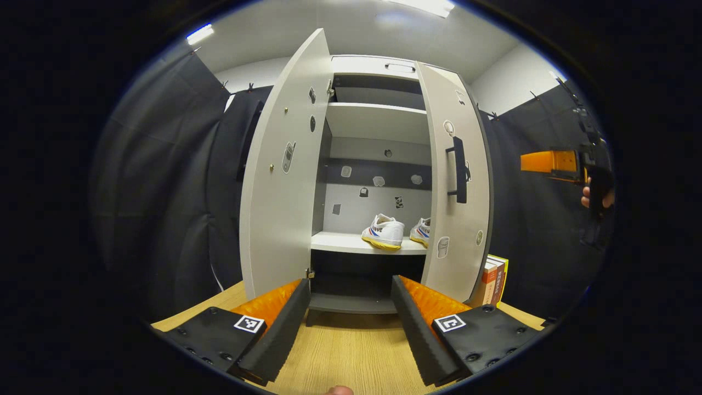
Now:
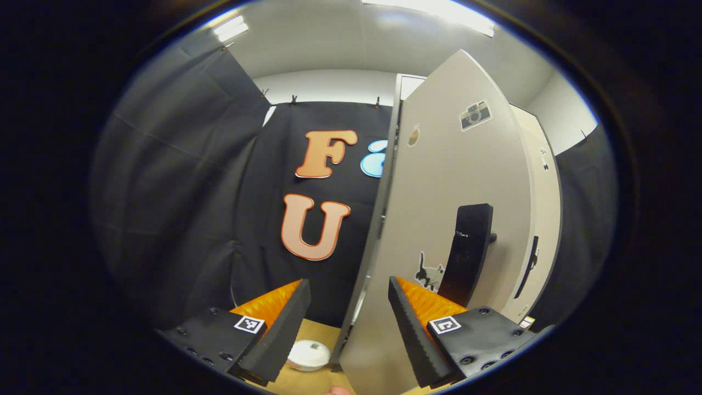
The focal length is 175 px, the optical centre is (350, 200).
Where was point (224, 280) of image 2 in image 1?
[203, 253]
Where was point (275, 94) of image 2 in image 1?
[233, 84]
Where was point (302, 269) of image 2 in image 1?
hidden
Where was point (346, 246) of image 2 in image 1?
hidden
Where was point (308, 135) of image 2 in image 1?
hidden
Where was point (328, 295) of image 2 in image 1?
hidden
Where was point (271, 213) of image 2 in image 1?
[237, 187]
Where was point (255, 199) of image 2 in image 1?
[221, 175]
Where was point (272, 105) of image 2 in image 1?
[231, 94]
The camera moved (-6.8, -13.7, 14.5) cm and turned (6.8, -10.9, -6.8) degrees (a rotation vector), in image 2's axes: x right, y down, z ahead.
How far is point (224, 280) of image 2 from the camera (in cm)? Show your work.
Match in image 1: (203, 253)
Lens distortion: too large to triangulate
Depth ≈ 65.3 cm
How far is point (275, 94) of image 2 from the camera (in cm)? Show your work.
Match in image 1: (233, 84)
Lens distortion: too large to triangulate
Depth ≈ 111.9 cm
